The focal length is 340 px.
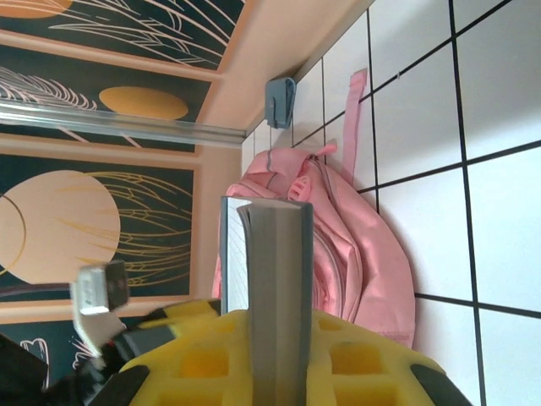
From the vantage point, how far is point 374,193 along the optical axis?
0.337 meters

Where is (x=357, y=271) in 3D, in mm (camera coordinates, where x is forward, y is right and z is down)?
(295, 78, 58)

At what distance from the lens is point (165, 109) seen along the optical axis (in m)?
0.733

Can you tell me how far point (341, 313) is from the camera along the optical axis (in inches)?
11.57

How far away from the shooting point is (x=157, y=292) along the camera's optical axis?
771mm

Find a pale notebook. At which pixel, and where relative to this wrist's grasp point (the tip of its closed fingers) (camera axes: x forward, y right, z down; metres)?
[272, 255], offset (-0.031, -0.002, -0.025)

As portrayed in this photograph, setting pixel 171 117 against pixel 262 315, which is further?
pixel 171 117

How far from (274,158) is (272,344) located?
431 millimetres

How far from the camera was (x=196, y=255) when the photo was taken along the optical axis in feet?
2.651

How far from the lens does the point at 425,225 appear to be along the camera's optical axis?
0.275 metres

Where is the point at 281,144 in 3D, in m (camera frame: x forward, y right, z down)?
(0.579, 0.019, -0.108)

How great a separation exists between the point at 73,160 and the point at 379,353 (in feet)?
2.719

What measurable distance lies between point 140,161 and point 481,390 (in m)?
0.761

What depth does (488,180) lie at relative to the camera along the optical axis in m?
0.225

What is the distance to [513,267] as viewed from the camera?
0.678 ft

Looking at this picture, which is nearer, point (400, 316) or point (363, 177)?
point (400, 316)

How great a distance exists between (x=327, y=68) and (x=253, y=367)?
0.438 m

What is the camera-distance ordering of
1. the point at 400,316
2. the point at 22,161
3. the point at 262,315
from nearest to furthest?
the point at 262,315 → the point at 400,316 → the point at 22,161
